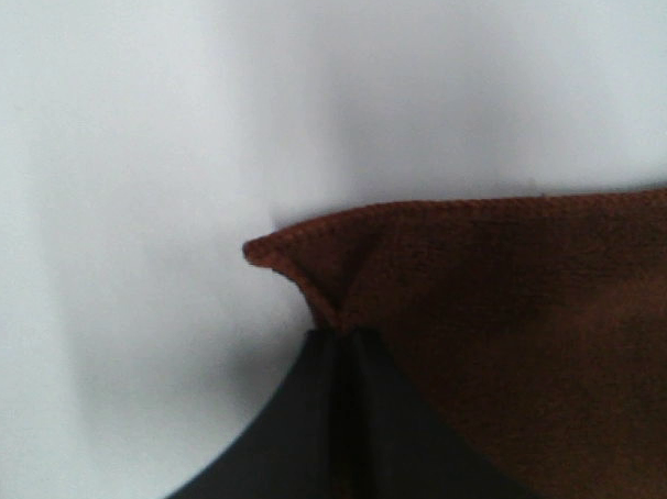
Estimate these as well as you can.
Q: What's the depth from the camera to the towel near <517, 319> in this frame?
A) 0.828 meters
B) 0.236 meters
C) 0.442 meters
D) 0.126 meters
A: D
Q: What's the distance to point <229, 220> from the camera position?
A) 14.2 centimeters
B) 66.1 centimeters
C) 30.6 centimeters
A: A
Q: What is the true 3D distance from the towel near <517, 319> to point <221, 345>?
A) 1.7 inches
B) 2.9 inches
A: B
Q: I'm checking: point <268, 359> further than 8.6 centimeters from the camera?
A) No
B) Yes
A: B
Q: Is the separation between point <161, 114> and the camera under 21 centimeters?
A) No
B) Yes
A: B
